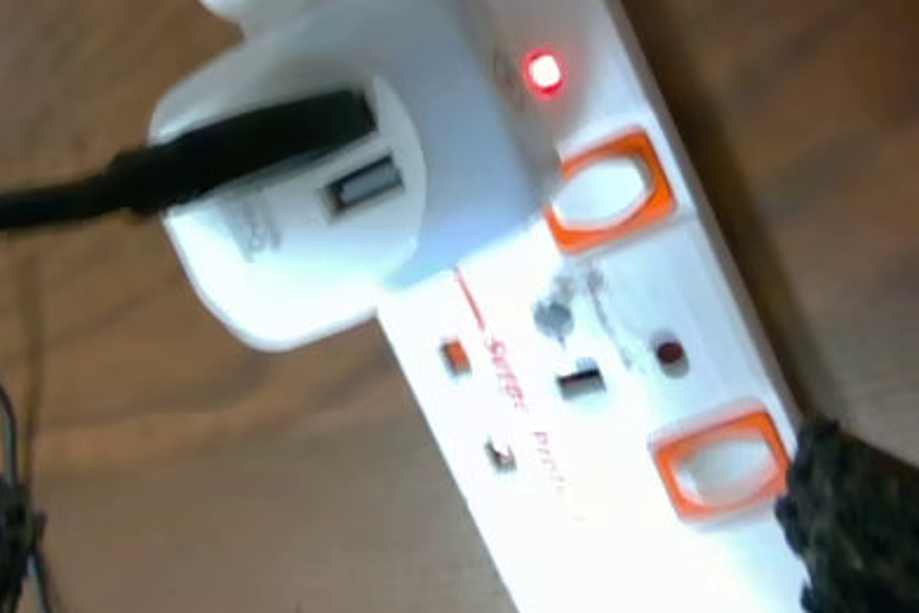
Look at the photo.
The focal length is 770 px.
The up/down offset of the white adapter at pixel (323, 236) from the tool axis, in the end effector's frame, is 0.02 m up.
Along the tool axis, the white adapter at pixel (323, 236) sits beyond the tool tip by 0.03 m.
